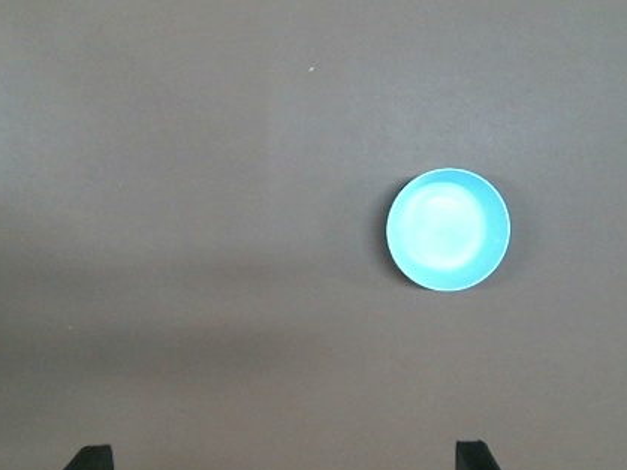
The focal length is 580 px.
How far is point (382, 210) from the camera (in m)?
0.609
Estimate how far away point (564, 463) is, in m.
0.628
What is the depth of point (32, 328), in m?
0.633
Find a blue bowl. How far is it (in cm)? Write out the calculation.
Pixel: (448, 220)
Endpoints: (386, 229), (509, 229)
Span in pixels = 509 - 386 = 123 px
Actual span ≈ 12.3 cm
Depth = focal length * actual span / span in pixels = 580 * 12.3 / 123 = 58.0 cm
